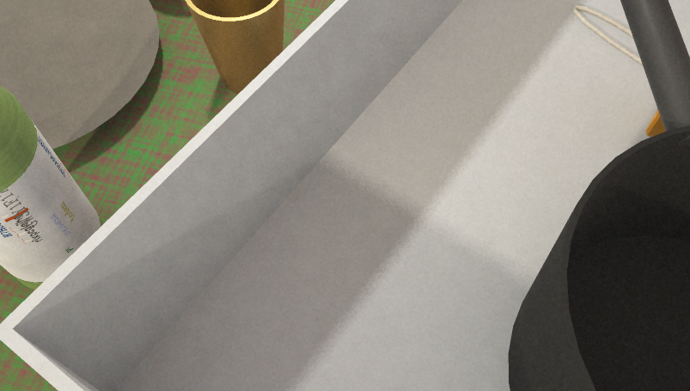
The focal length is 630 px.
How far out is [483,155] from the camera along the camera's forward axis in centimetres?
43.5

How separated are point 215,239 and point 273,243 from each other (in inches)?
1.94

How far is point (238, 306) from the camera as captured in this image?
0.38m

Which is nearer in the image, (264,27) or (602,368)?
(602,368)

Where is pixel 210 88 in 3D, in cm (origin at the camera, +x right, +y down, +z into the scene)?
(-10.0, -8.0, 47.1)

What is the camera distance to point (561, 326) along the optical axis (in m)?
0.26

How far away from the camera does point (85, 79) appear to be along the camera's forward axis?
18.57 inches

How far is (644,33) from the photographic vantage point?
32.9 centimetres

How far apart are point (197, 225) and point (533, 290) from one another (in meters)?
0.18

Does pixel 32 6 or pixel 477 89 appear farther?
pixel 32 6

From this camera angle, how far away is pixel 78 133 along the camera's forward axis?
42.9 cm

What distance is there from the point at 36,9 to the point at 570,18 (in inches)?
16.90

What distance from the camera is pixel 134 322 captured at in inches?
13.13

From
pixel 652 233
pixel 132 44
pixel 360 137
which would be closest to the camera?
pixel 652 233

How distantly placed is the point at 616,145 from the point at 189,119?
304mm

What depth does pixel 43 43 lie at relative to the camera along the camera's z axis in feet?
1.61

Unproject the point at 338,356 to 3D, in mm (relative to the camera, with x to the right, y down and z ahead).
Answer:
(-3, 93, 364)
